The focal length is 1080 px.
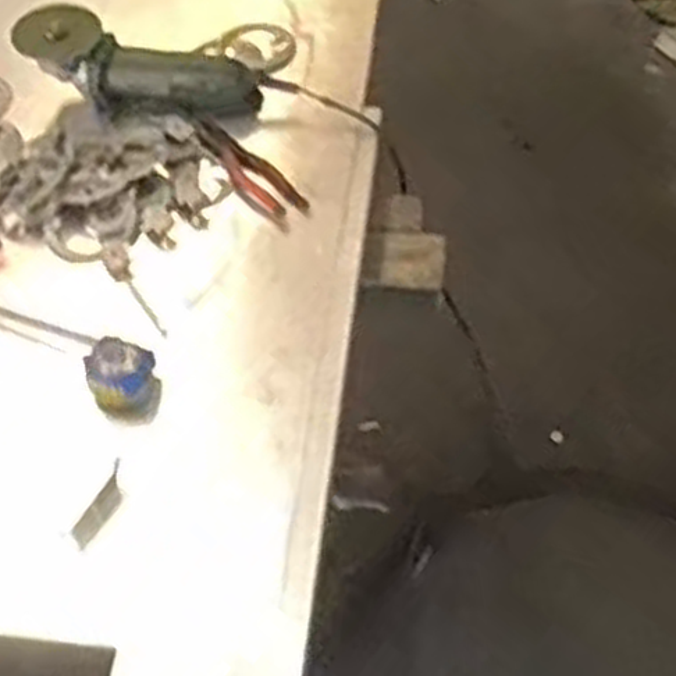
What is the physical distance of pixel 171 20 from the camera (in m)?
1.375

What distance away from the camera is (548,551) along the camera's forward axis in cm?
165.1

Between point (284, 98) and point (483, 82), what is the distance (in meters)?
1.153

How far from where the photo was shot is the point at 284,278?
1.087m

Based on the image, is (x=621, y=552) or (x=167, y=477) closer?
(x=167, y=477)

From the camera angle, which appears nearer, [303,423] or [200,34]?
[303,423]

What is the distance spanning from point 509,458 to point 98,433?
0.827m

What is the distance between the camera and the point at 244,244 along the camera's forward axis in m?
1.118

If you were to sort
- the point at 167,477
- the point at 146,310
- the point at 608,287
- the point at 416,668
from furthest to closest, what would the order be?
the point at 608,287 → the point at 416,668 → the point at 146,310 → the point at 167,477

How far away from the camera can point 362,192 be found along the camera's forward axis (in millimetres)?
1156

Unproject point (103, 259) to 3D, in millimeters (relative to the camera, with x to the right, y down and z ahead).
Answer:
(-243, -82, 1106)

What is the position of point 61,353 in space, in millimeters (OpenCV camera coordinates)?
(-267, 15, 1037)

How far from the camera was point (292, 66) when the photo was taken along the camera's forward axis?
1301 millimetres

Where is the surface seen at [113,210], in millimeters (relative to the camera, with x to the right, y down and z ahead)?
(-240, -136, 1140)

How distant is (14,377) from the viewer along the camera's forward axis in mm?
1023

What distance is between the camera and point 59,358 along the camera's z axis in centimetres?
103.6

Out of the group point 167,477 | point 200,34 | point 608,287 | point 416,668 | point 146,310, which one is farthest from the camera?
point 608,287

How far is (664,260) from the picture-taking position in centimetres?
195.5

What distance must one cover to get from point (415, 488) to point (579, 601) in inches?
11.54

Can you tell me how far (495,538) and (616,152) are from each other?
94.2 centimetres

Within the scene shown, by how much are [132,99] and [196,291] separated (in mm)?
282

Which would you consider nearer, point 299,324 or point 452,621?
point 299,324

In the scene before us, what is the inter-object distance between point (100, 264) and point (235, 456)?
26.6 centimetres
